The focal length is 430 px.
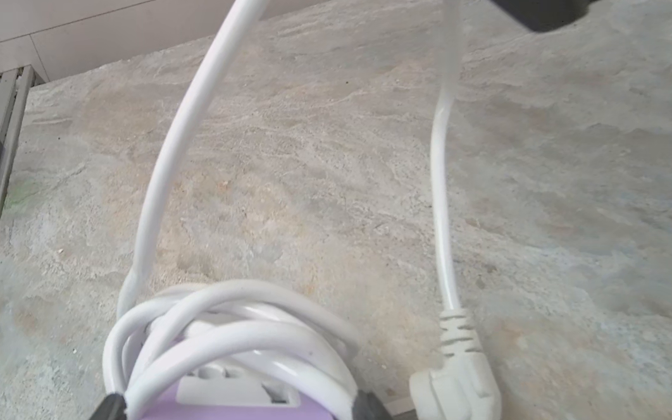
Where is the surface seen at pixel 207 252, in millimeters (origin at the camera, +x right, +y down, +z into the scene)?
(-89, 28, 284)

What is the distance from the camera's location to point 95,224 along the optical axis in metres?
0.304

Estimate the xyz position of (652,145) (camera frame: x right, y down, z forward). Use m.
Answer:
(0.214, -0.045, 0.354)

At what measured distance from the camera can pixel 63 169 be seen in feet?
1.168

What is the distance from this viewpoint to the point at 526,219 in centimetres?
30.3

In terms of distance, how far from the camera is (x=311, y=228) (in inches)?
11.75

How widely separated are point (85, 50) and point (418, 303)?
0.594 m

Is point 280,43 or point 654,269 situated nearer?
point 654,269

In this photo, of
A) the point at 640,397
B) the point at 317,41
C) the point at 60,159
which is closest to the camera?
the point at 640,397

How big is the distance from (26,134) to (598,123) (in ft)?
1.765

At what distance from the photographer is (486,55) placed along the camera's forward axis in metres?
0.469

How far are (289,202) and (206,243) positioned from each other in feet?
0.223

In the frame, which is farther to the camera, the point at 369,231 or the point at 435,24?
the point at 435,24

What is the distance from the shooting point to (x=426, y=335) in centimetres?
24.4

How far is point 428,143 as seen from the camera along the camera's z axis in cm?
36.5

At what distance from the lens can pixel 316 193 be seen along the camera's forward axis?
1.065 feet

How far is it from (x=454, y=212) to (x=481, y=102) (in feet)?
0.464

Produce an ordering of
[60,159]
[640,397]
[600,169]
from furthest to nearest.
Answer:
1. [60,159]
2. [600,169]
3. [640,397]

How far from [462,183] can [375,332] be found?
0.133 m

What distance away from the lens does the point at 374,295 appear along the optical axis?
26.1cm

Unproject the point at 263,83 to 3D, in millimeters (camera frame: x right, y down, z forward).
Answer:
(-81, -129, 454)

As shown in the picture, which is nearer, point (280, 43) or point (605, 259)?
point (605, 259)

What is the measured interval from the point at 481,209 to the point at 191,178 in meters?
0.217
